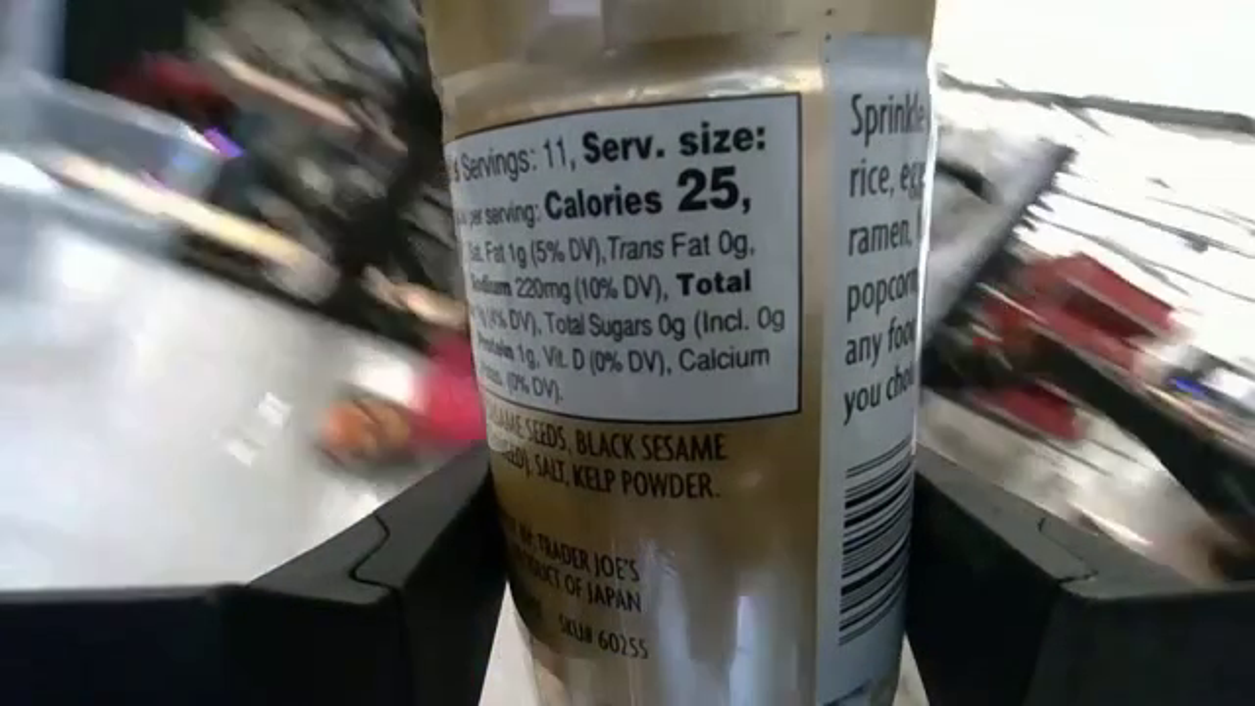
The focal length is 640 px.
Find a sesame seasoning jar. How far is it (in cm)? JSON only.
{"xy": [677, 373], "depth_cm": 6.4}
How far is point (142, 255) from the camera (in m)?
0.73
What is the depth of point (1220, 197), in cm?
197.3
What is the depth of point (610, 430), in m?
0.07
